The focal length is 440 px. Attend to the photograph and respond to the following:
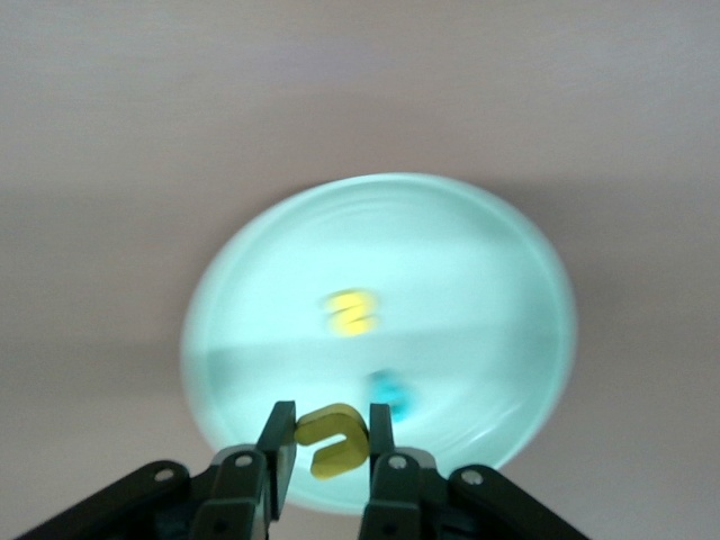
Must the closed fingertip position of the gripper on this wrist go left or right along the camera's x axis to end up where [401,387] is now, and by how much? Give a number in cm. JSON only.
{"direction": "right", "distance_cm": 3.3}

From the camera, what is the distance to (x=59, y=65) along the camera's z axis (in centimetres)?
19.6

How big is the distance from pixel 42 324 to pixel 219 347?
0.329 ft

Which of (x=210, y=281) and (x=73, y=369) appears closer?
(x=210, y=281)

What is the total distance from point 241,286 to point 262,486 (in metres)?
0.123

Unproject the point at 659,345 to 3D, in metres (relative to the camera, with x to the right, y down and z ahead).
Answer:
(0.183, 0.046, 0.266)

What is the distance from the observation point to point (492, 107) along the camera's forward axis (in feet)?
0.705

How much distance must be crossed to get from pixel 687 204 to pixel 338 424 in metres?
0.226

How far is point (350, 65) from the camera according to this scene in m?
0.205

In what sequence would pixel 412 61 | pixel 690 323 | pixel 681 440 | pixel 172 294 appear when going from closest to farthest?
pixel 412 61
pixel 172 294
pixel 690 323
pixel 681 440

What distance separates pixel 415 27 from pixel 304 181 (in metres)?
0.089

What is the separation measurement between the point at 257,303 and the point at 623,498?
0.288m

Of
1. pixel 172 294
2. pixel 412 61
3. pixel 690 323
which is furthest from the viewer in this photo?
pixel 690 323

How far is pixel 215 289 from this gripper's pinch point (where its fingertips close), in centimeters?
9.2

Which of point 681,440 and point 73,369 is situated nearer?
point 73,369

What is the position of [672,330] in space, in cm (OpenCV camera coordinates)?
(18.9, 3.6, 26.3)

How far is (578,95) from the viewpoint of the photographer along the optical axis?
216 millimetres

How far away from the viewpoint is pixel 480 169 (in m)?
0.224

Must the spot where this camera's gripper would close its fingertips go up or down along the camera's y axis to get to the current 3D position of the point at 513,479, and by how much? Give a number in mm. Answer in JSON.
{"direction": "down", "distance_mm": 80}

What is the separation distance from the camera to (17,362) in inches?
9.44

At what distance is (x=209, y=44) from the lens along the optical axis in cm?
19.8

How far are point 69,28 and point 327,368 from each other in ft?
0.668

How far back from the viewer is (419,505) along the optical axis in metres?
0.097

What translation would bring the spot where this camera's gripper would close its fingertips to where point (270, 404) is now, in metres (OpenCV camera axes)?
(-0.042, 0.016, 0.084)

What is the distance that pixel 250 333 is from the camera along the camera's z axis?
9.08 inches

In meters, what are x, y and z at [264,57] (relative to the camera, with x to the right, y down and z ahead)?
(-0.046, -0.099, 0.201)
